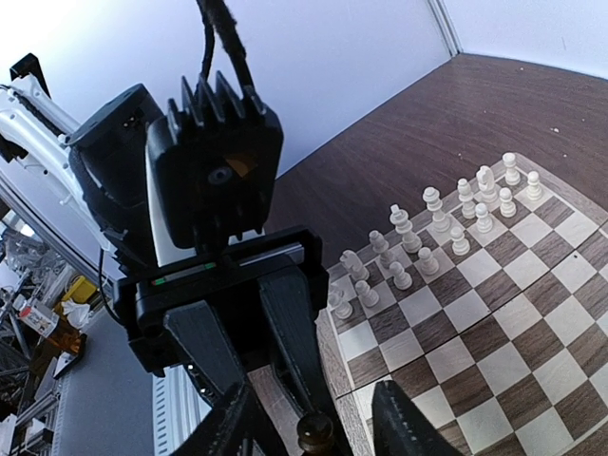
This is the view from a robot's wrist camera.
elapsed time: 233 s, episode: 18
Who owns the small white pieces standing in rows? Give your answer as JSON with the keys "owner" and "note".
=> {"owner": null, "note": "I can't tell who owns them from the photo."}
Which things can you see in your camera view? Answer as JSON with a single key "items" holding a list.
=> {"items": ["robot arm with black gripper", "chessboard", "white chess pieces", "dark brown tabletop", "pale wall", "black cable", "clutter at the left edge"]}
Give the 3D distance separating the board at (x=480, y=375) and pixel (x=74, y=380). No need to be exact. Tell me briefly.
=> That's roughly 30 inches.
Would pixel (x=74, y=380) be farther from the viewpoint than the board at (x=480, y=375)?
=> yes
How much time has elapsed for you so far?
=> 233 seconds
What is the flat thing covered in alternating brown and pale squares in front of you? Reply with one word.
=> Chessboard
